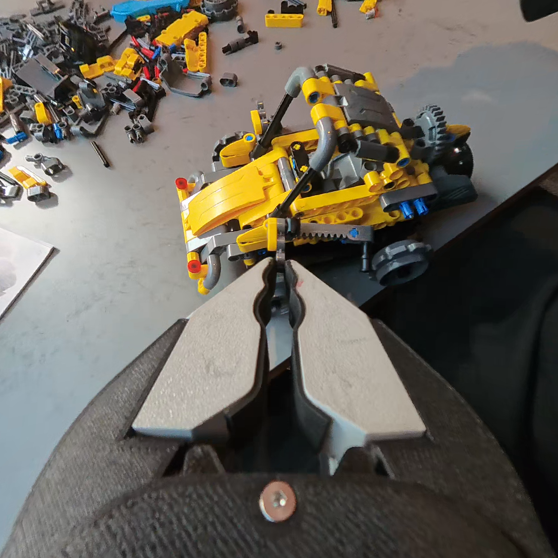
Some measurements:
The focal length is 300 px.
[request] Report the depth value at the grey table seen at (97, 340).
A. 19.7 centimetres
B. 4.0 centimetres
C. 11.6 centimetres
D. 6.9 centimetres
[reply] A. 19.7 centimetres
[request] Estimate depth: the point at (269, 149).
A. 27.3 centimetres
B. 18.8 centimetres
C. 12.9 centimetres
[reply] B. 18.8 centimetres
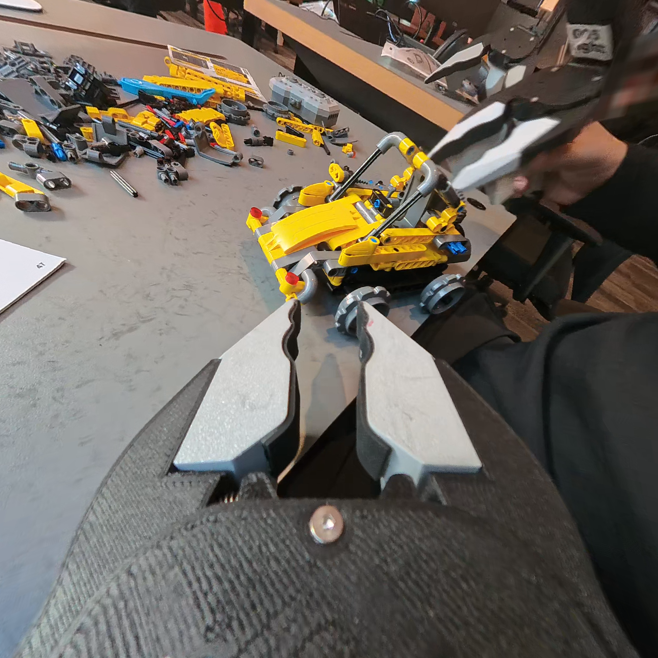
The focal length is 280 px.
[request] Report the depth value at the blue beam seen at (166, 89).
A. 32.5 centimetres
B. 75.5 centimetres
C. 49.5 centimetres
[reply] A. 32.5 centimetres
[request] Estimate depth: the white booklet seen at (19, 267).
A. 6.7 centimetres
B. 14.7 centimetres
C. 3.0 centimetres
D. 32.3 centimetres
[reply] B. 14.7 centimetres
